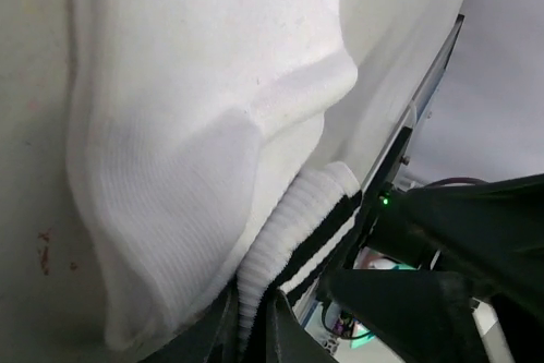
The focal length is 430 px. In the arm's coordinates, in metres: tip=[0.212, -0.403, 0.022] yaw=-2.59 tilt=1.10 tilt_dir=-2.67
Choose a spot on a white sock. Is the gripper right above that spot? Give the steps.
White sock: pixel (205, 85)
Spot straight below the gripper: (231, 284)
Gap right in the picture ≈ 0.001 m
Gap up in the picture ≈ 0.080 m
Picture right, in the arm's axes = (cos(yaw), sin(yaw)) = (cos(-2.59), sin(-2.59)) = (-0.852, -0.524)
Picture up, in the arm's axes = (-sin(yaw), cos(yaw)) = (0.524, -0.852)
Move = gap right · picture right + gap up · picture up = 0.001 · (-0.852, -0.524) + 0.080 · (0.524, -0.852) = (0.041, -0.069) m
Target = tip + move = (0.212, -0.403) + (0.041, -0.069) = (0.253, -0.472) m
Distance to move = √(0.041² + (-0.069)²) = 0.080 m
Lined up (within 0.02 m)? 0.080 ≥ 0.02, so no
